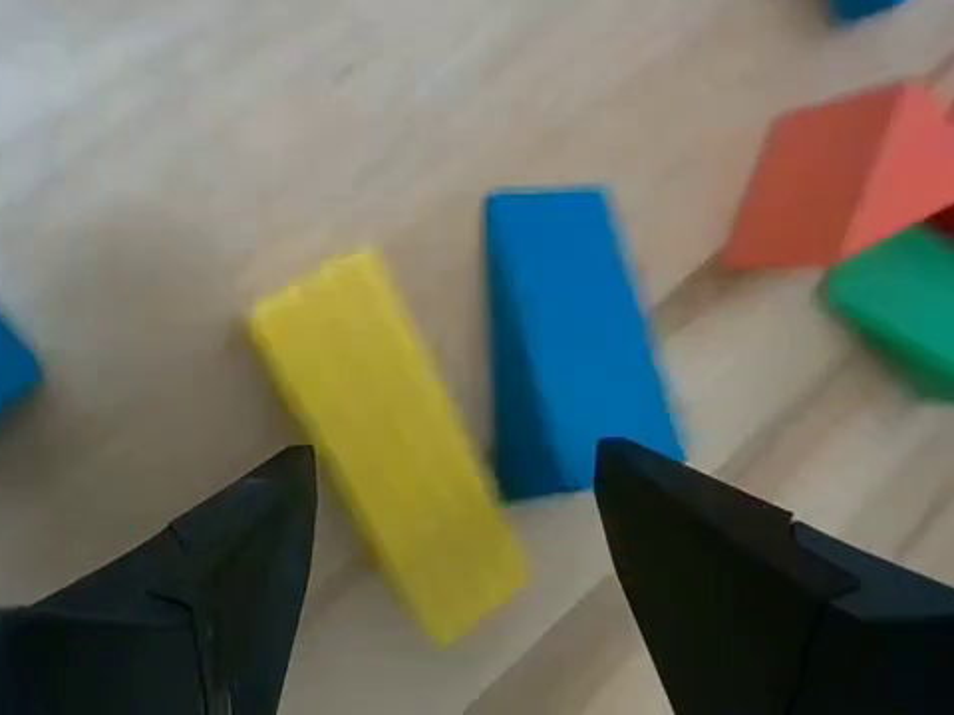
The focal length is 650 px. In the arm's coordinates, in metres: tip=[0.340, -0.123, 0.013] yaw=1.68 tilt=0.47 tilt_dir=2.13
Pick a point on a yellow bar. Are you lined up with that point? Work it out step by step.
Yellow bar: at (388, 441)
Where the gripper would land: (436, 469)
Gap right in the image ≈ -0.008 m
Gap up in the image ≈ 0.006 m
Image right, in the arm's axes = (cos(yaw), sin(yaw)) = (cos(1.68), sin(1.68)) = (-0.109, 0.994)
Image up, in the arm's axes = (-sin(yaw), cos(yaw)) = (-0.994, -0.109)
Move = gap right × image right + gap up × image up = -0.008 × (-0.109, 0.994) + 0.006 × (-0.994, -0.109) = (-0.005, -0.009) m
New position = tip + move = (0.340, -0.123) + (-0.005, -0.009) = (0.335, -0.132) m
Distance to move = √((-0.005)² + (-0.009)²) = 0.010 m
Lined up (within 0.02 m)? 0.010 < 0.02, so yes
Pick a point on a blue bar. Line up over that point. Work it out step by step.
Blue bar: at (573, 340)
Where the gripper would land: (436, 469)
Gap right in the image ≈ 0.029 m
Gap up in the image ≈ 0.021 m
Image right, in the arm's axes = (cos(yaw), sin(yaw)) = (cos(1.68), sin(1.68)) = (-0.109, 0.994)
Image up, in the arm's axes = (-sin(yaw), cos(yaw)) = (-0.994, -0.109)
Move = gap right × image right + gap up × image up = 0.029 × (-0.109, 0.994) + 0.021 × (-0.994, -0.109) = (-0.024, 0.027) m
New position = tip + move = (0.340, -0.123) + (-0.024, 0.027) = (0.316, -0.096) m
Distance to move = √((-0.024)² + 0.027²) = 0.036 m
Lined up before moving (within 0.02 m)? 0.036 ≥ 0.02, so no
